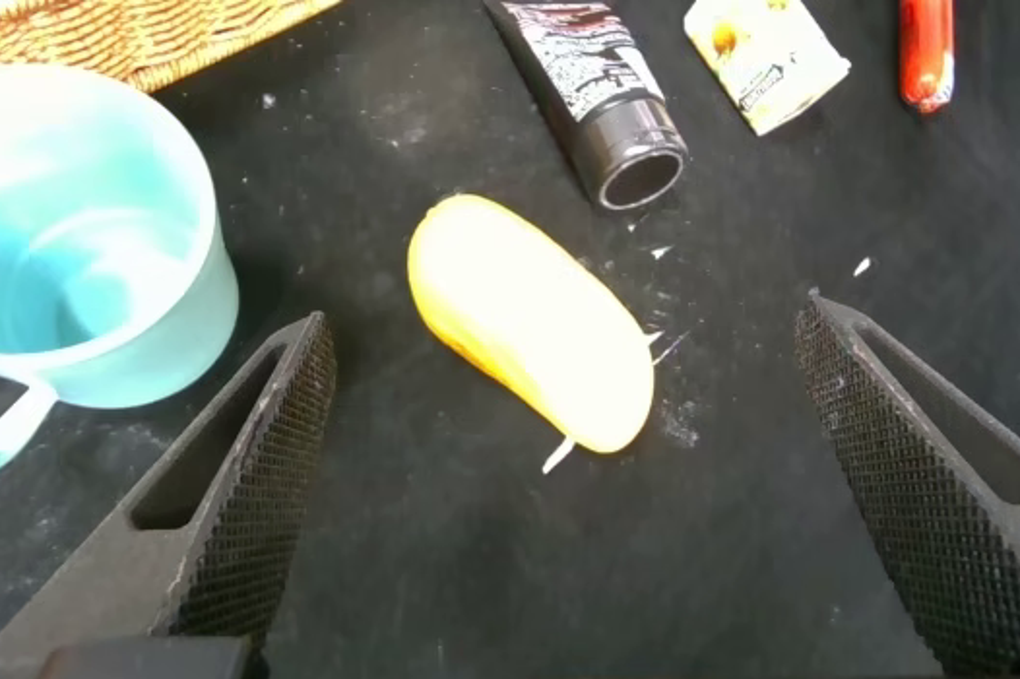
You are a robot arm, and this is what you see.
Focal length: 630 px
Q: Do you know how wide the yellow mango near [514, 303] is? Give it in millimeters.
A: roughly 55 millimeters
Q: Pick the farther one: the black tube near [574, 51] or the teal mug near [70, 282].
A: the black tube
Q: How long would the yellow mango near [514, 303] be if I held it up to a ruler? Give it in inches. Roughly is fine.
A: roughly 4 inches
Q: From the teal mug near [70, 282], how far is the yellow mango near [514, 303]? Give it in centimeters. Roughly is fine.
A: roughly 16 centimeters
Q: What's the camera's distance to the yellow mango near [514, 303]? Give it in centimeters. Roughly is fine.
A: roughly 23 centimeters
